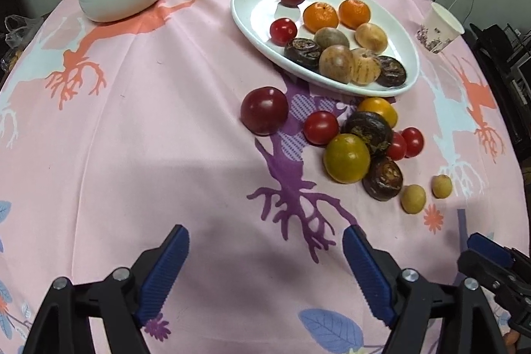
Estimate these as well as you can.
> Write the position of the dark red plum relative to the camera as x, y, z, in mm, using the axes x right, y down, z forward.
(0, -42, 180)
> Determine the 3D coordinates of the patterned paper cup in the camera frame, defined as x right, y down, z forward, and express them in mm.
(280, -217, 251)
